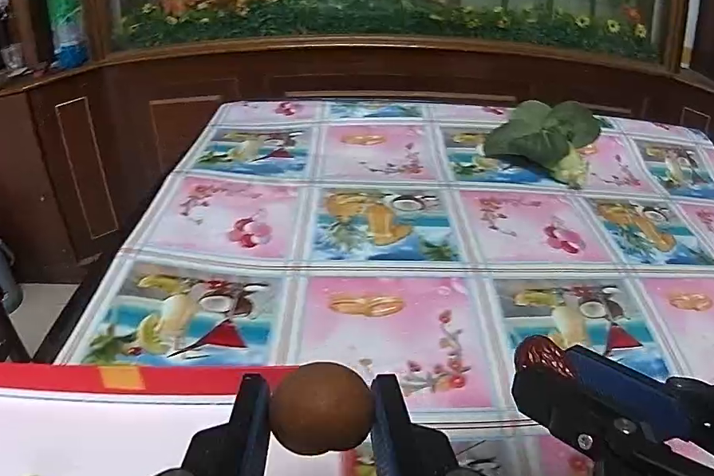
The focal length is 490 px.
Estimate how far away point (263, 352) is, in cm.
32.1
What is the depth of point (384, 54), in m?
1.236
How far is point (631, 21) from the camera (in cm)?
117.0
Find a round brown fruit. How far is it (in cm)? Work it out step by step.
Location: (322, 407)
Opposite edges: (321, 362), (321, 453)
Size in pixels = 453 - 362 = 91 px
True size ~ 2.1 cm
Depth = focal length * true size / size in pixels = 490 * 2.1 / 91 = 11.3 cm
